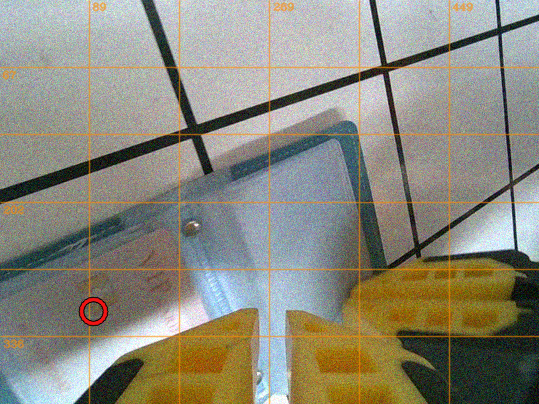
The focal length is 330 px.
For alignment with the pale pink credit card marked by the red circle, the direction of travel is left.
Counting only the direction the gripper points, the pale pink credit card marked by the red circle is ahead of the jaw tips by 1 centimeter.
